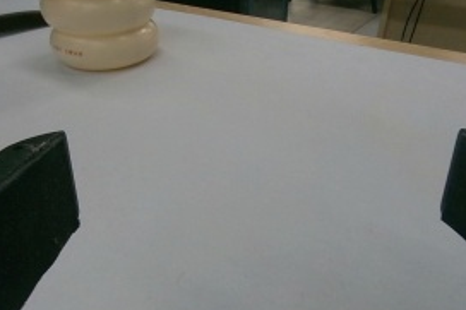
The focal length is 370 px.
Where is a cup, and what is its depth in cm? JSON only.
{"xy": [96, 11], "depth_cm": 31.0}
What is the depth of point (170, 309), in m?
0.149
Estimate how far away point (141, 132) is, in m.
0.258
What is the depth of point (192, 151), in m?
0.239
